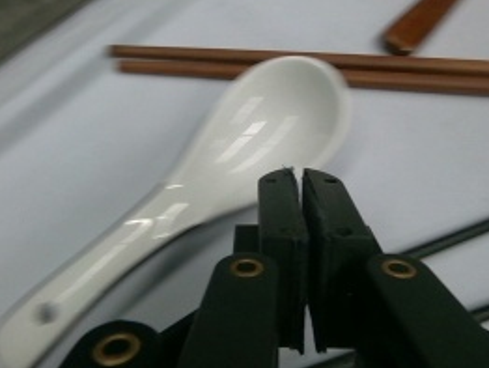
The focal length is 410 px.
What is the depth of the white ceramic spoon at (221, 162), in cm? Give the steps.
Real size ≈ 12.6 cm
Edges: (13, 309), (340, 79)
Size in the image = √((340 − 13)² + (309 − 79)²) = 400 px
Depth = focal length × real size / size in the image = 410 × 12.6 / 400 = 12.9 cm
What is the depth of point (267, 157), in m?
0.138
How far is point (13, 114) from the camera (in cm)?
15.3
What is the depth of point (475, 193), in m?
0.151
